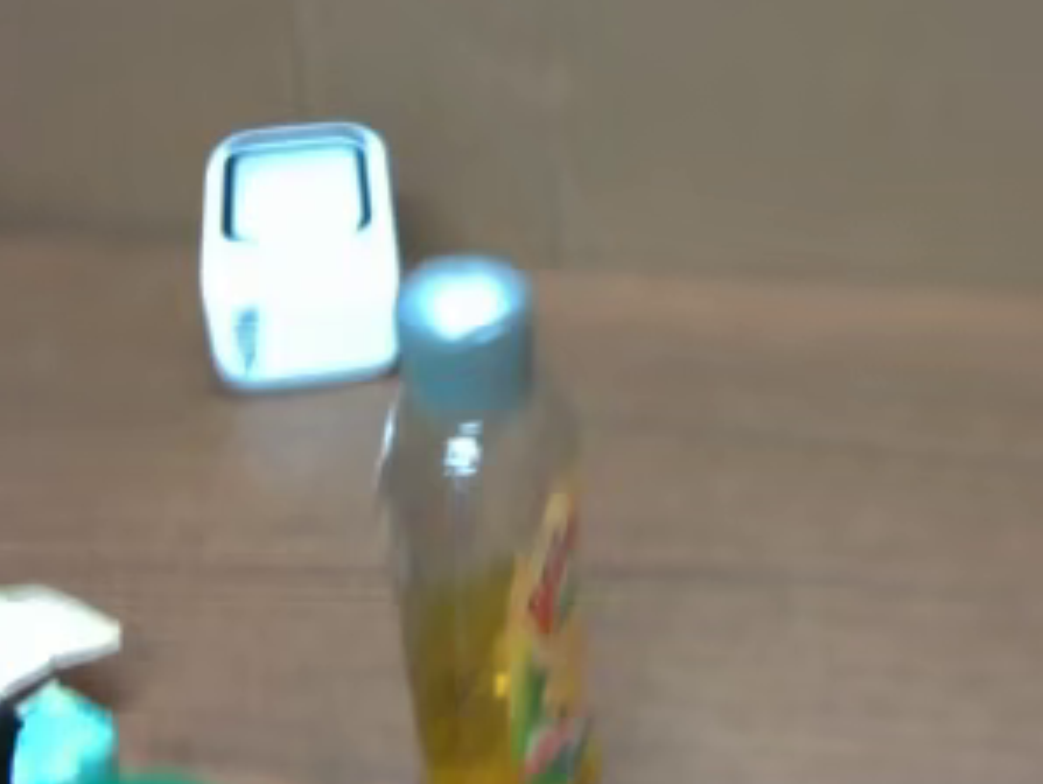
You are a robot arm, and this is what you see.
Query: Give me the depth of the bottle near (477, 449).
Result: Looks like 25.2 cm.
Query: Give me the depth of the white barcode scanner.
Result: Looks like 54.6 cm.
Query: What's the actual width across the white barcode scanner?
Result: About 9.0 cm.
Query: Between the white barcode scanner near (299, 222) and the bottle near (477, 449), how far is it?
Result: Looks like 32.8 cm.
